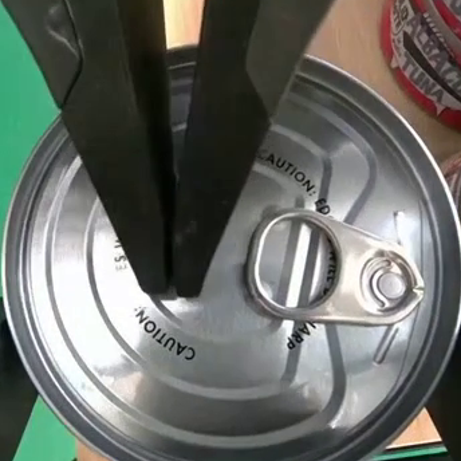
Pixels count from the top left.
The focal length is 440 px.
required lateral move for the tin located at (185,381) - left
